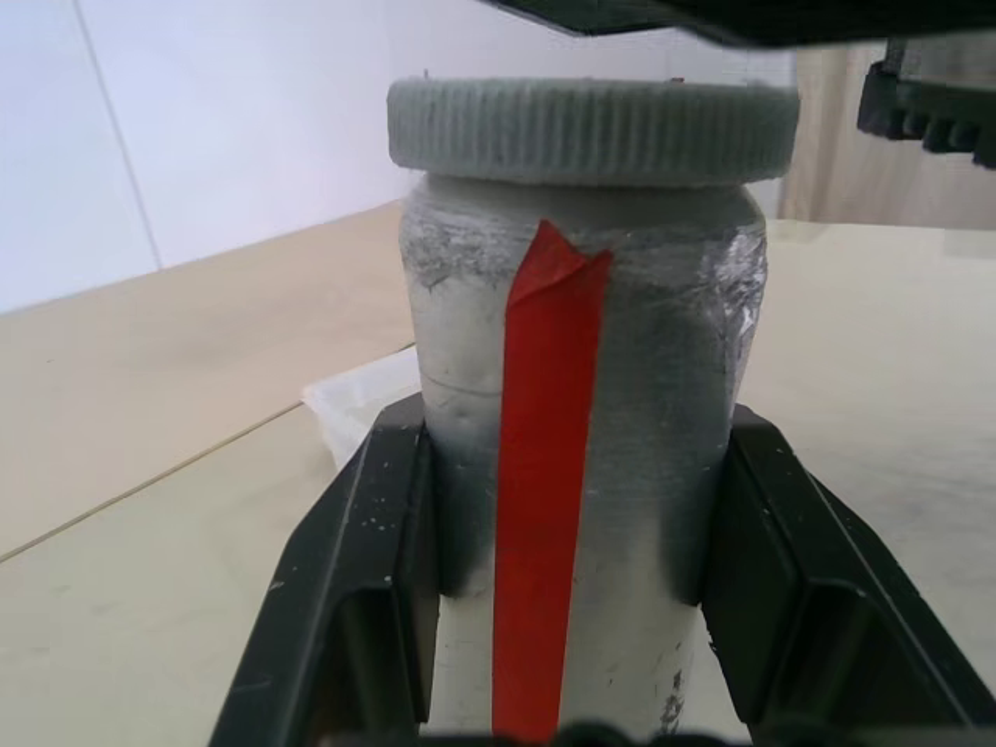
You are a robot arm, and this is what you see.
Check the length of the lid.
~0.044 m
